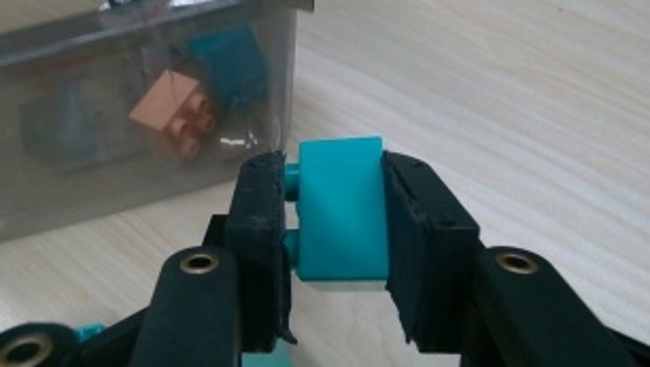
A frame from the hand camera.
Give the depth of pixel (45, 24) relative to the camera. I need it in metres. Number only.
0.107

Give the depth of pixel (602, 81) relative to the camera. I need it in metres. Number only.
0.261

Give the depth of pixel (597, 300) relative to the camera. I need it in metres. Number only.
0.210

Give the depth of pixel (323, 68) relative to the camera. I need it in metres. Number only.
0.265

